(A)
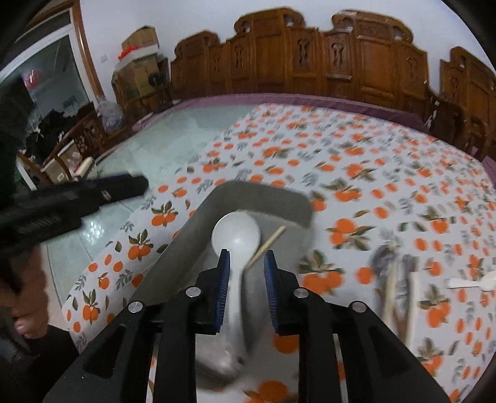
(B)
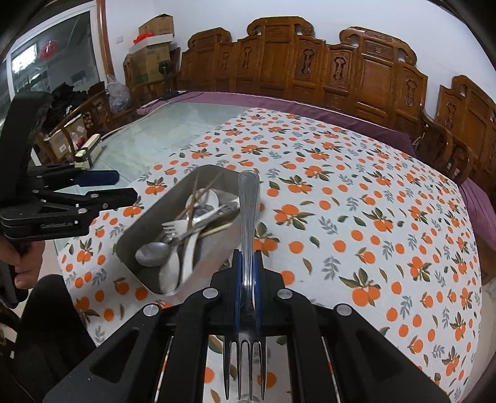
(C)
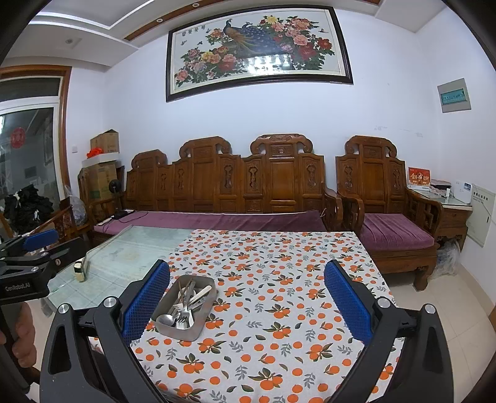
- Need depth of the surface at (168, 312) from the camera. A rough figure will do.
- The surface at (168, 312) is at a depth of 0.46 m.
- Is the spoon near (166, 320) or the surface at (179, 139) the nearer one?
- Comparing the spoon near (166, 320) and the surface at (179, 139), the smaller distance from the camera belongs to the spoon near (166, 320).
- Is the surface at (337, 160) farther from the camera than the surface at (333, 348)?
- Yep
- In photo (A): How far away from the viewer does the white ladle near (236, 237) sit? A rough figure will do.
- The distance between the lens and the white ladle near (236, 237) is 0.21 m.
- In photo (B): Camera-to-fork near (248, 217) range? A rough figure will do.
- The depth of the fork near (248, 217) is 0.15 m.
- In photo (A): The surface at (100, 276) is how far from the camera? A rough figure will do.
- Looking through the camera, the surface at (100, 276) is about 0.23 m away.
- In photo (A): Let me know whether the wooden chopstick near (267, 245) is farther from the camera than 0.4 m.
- Nope
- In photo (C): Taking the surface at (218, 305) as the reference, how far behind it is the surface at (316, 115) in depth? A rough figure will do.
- The surface at (316, 115) is more remote from the camera than the surface at (218, 305) by 0.91 m.
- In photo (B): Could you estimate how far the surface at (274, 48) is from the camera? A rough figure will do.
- The surface at (274, 48) appears at a camera distance of 1.00 m.
